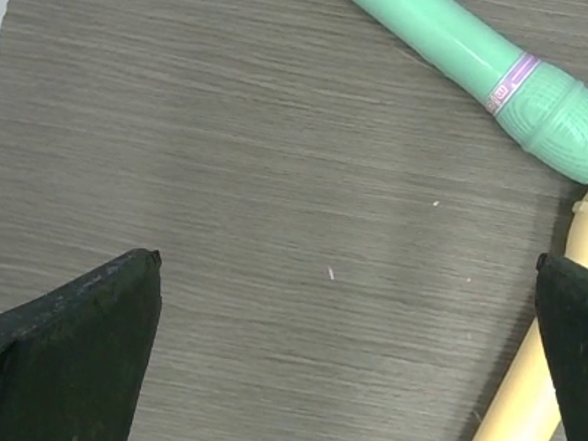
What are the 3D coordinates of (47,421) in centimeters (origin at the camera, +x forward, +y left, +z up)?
(10.1, 3.7, -3.0)

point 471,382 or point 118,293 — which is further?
point 471,382

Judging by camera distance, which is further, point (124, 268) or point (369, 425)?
point (369, 425)

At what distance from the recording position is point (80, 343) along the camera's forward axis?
0.111m

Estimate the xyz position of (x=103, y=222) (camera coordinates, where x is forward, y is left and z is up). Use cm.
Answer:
(37.3, 10.7, -0.1)

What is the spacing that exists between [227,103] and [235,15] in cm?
5.2

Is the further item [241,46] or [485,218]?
[241,46]

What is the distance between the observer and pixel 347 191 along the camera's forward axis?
355 millimetres

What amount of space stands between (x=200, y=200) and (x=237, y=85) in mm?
69

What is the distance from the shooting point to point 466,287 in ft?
1.129

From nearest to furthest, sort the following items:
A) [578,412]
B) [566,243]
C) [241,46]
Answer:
[578,412], [566,243], [241,46]

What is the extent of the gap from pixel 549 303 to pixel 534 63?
0.693 feet

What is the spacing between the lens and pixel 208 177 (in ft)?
1.202

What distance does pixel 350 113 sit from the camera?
357 millimetres

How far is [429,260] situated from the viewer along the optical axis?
347 mm

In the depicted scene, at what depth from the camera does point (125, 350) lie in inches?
5.19

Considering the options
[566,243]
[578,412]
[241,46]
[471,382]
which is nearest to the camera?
[578,412]

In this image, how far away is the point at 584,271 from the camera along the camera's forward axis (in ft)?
0.401

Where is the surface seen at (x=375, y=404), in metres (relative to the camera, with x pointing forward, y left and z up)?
(0.348, -0.045, -0.100)

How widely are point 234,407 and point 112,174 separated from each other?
0.487ft

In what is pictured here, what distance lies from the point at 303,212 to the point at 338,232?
0.075 ft

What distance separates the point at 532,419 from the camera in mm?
306
